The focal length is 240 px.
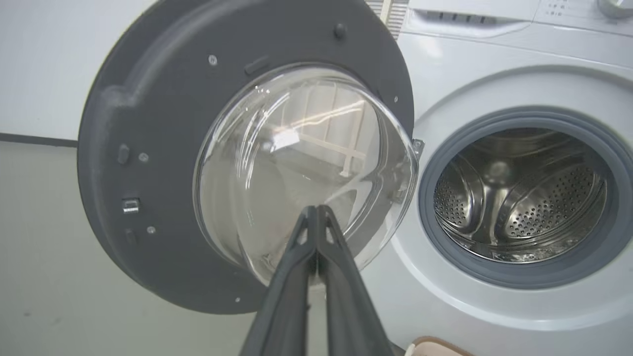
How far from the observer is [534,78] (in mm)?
399

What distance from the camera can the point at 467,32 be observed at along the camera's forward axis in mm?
432

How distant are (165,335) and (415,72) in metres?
0.80

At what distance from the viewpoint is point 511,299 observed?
1.625 ft

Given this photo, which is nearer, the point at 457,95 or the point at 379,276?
the point at 457,95

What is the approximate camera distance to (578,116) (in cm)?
37.5

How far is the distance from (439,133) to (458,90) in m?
0.09

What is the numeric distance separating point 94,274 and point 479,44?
1030mm

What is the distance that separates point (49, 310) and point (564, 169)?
1.34 metres

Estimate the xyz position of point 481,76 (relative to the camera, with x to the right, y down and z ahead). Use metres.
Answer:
(0.306, -0.206, 0.435)

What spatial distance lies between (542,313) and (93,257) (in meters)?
1.10

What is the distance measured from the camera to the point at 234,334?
590 mm

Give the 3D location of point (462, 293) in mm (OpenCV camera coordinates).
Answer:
(338, 242, 549)

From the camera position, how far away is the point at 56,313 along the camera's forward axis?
512mm

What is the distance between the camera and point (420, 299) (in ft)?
2.02

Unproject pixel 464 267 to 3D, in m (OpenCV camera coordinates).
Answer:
(0.338, 0.179, 0.543)

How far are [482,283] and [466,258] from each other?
2.45 inches

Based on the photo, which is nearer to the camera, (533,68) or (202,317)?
(533,68)

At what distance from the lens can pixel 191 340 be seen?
0.55 m

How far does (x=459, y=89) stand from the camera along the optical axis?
459 millimetres
